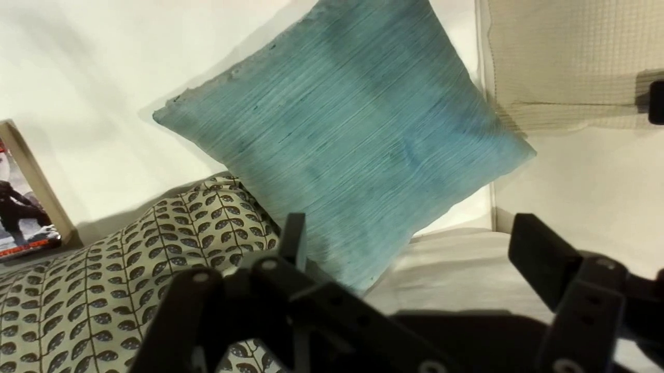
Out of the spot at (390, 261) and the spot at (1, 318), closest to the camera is the spot at (1, 318).
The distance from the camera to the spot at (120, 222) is 0.558 meters.
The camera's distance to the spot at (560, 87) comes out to 0.531 meters.
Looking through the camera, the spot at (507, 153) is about 0.570 meters away.
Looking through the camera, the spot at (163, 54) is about 0.495 meters away.
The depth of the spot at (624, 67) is 0.450 meters.
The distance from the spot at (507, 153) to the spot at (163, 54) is 0.501 meters.
